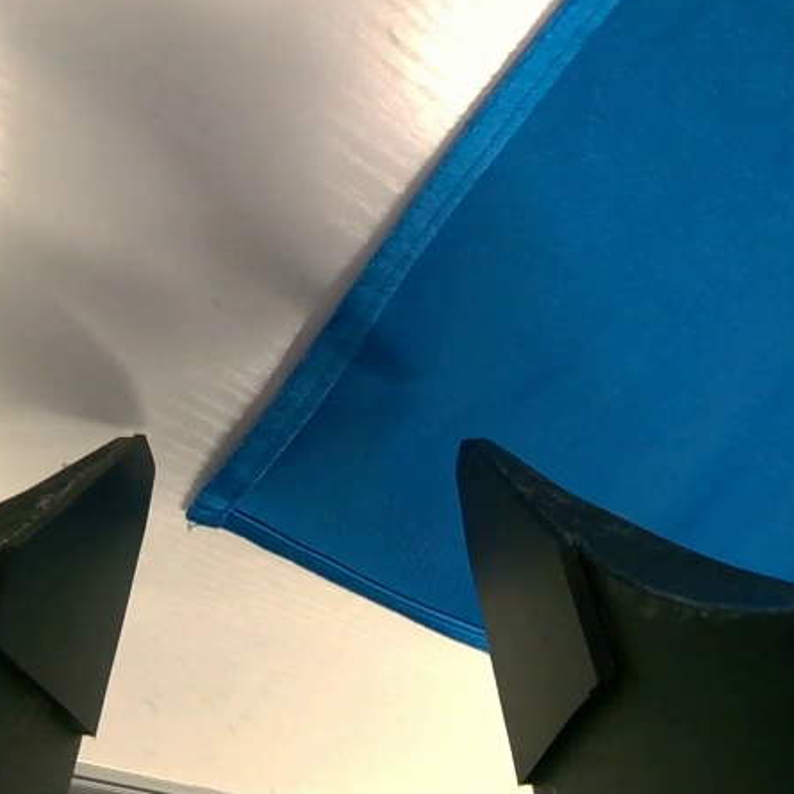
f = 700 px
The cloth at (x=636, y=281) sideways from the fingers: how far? It comes to 7.6 cm right.
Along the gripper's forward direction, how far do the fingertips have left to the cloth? About 3.5 cm, forward only.
